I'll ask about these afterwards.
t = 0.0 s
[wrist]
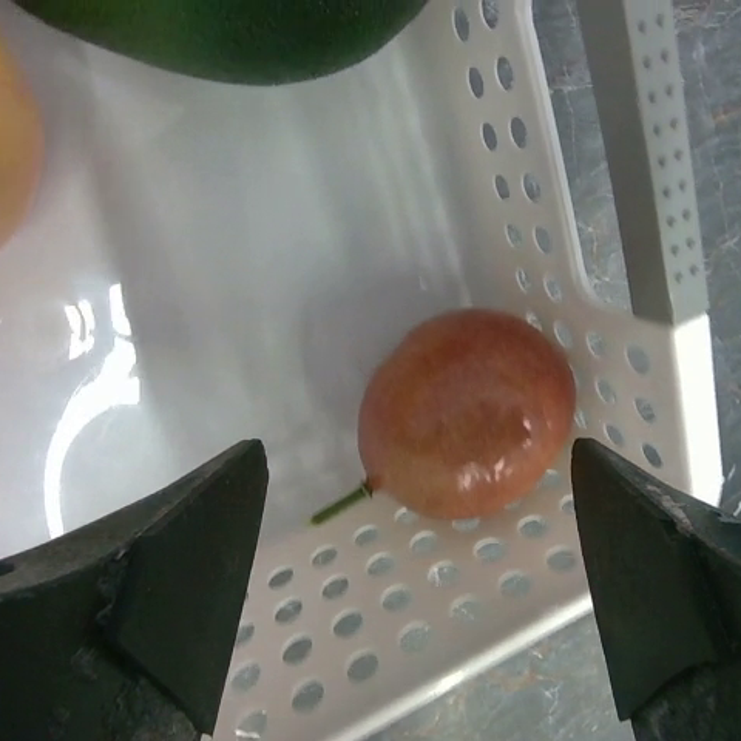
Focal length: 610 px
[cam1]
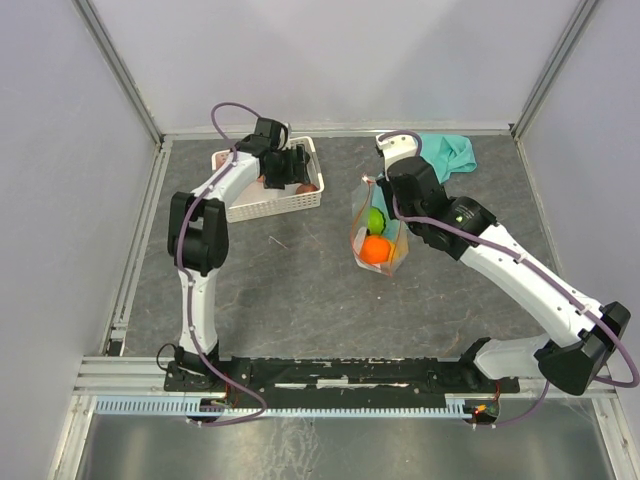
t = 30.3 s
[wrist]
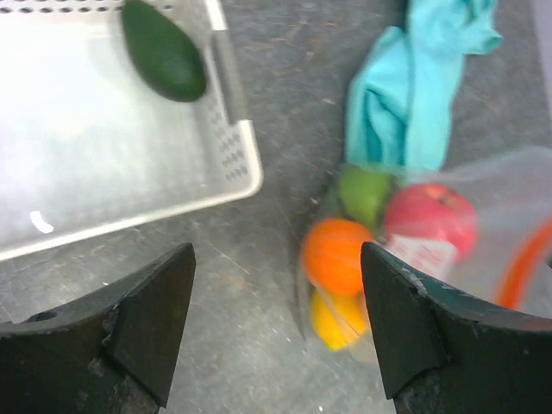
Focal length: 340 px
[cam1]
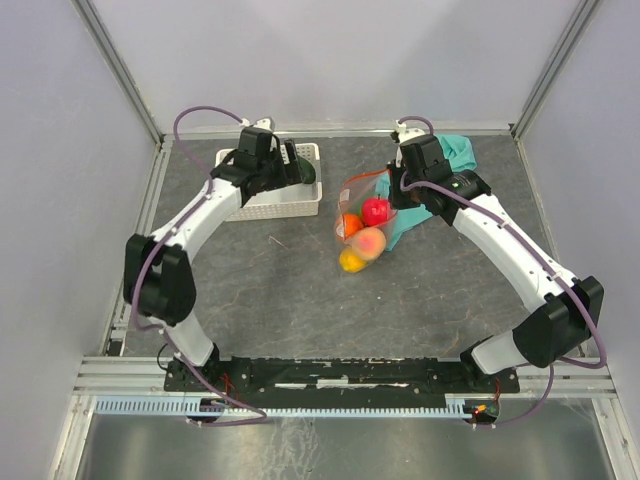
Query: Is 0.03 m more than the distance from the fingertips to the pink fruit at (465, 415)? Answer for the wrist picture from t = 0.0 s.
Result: Yes.
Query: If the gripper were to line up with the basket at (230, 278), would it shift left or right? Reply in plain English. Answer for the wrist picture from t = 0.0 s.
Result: Pretty sure it's left.
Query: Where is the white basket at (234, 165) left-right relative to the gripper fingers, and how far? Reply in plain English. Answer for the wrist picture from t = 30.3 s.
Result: 0.042 m to the left to line up with the white basket at (234, 165).
